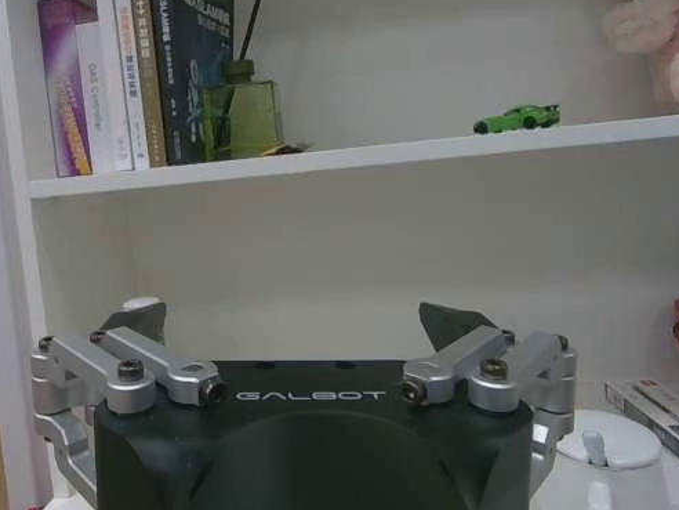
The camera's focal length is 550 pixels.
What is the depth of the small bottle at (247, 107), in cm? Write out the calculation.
Physical size ≈ 8.9 cm
Edges: (203, 112), (277, 105)
Size in pixels = √((277 - 203)² + (112 - 105)²) = 74 px
Distance = focal length × physical size / size in pixels = 550 × 8.9 / 74 = 66.1 cm
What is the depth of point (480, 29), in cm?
70.6
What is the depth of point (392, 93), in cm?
73.0
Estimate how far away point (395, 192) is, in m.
0.740
